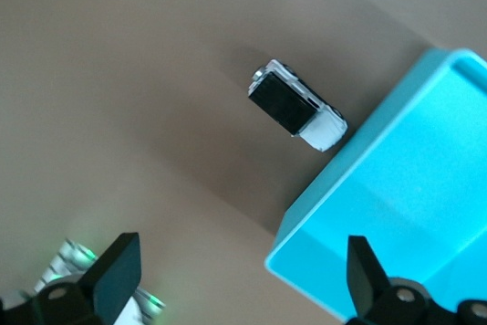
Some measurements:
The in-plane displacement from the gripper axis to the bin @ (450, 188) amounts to 24.8 cm to the right and 6.9 cm down.
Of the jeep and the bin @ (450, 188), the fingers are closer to the jeep.
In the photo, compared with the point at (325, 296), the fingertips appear higher.
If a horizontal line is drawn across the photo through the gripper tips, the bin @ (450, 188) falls above it.
